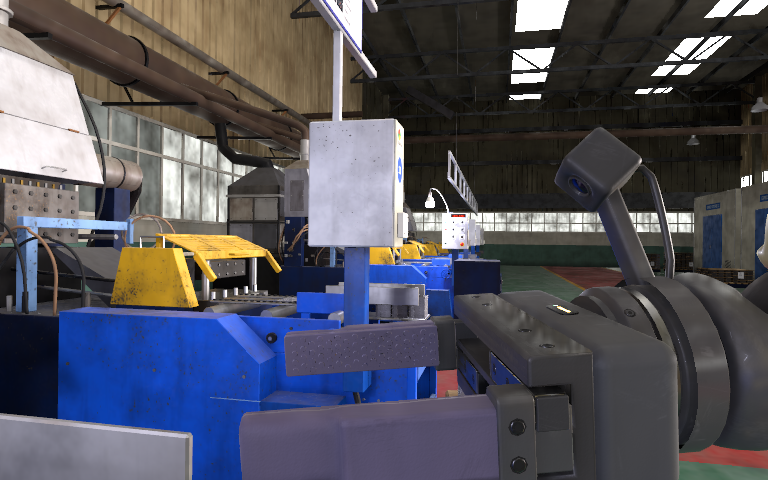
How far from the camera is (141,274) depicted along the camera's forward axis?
232.0 centimetres

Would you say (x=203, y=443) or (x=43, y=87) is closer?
(x=203, y=443)

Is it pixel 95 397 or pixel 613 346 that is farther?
pixel 95 397

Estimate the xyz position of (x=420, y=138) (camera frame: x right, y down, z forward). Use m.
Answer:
(1.381, -3.842, 19.489)

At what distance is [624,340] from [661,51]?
23.490 m

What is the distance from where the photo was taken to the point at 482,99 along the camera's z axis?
26.730 meters

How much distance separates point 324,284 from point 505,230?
21.001 metres

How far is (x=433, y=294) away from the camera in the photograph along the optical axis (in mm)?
6495

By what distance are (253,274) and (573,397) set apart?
293.1 centimetres

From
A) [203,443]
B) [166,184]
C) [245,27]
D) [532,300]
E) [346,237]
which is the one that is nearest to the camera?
[532,300]

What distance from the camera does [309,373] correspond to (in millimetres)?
250

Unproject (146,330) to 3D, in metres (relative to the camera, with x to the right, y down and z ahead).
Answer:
(-0.930, 0.354, 2.017)

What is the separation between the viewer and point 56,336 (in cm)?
229.7

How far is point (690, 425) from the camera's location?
18.4cm

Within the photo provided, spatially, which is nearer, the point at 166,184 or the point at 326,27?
the point at 166,184

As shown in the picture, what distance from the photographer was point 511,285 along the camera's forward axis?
14.056 metres

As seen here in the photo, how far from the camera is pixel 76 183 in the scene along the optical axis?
3.108 meters

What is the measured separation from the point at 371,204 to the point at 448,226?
470.4cm

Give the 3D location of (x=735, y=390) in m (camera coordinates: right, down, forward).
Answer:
(0.125, 0.053, 0.183)

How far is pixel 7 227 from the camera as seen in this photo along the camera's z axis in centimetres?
238.4

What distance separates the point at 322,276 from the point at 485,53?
1614.0cm

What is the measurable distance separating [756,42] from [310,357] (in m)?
24.182

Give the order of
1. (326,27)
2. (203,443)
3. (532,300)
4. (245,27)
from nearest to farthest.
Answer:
(532,300) < (203,443) < (245,27) < (326,27)
